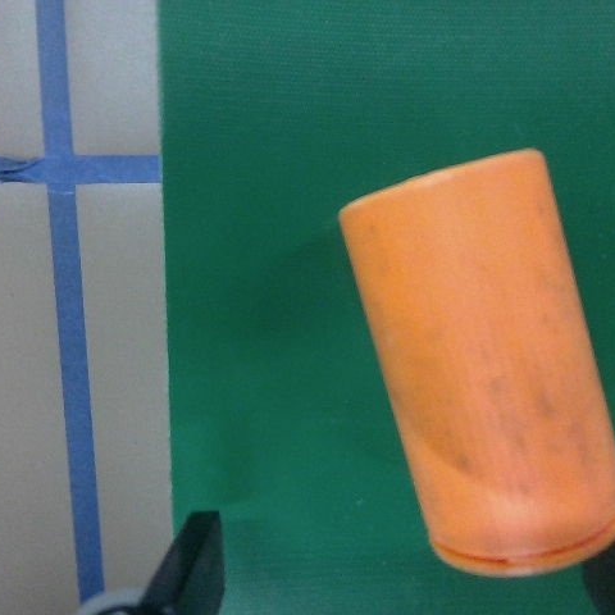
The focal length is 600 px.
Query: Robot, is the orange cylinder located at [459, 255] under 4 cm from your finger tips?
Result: No.
